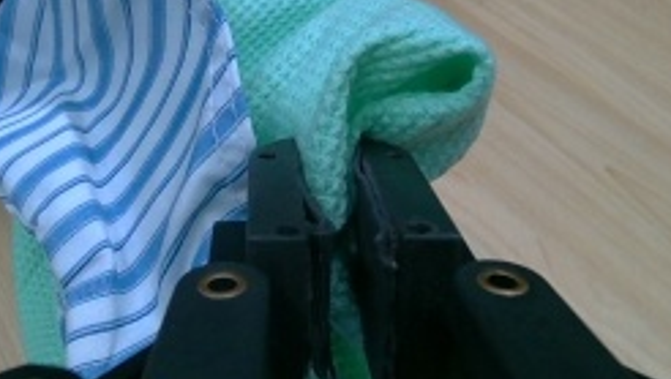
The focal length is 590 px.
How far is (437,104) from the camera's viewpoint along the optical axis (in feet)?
0.34

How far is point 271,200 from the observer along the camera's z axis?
8.3 cm

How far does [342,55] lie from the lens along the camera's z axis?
0.316 ft

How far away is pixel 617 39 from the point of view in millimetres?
371

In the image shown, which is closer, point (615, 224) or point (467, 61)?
point (467, 61)

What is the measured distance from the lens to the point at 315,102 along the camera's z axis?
3.78 inches

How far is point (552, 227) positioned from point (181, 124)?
21.9cm

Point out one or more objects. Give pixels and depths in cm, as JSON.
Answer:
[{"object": "striped cloth", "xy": [107, 118], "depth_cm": 12.7}]

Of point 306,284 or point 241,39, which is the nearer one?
point 306,284

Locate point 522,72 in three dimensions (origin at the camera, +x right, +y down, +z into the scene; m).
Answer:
(0.106, -0.068, 0.347)

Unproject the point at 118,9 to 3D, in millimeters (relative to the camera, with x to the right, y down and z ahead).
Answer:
(-46, -38, 120)

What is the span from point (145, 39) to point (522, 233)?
213mm

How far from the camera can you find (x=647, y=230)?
0.29 metres

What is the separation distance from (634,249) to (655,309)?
2.9 centimetres

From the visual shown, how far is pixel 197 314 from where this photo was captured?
0.06 metres

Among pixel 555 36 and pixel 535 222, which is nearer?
pixel 535 222

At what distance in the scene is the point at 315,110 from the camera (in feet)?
0.31

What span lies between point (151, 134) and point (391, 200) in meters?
0.06
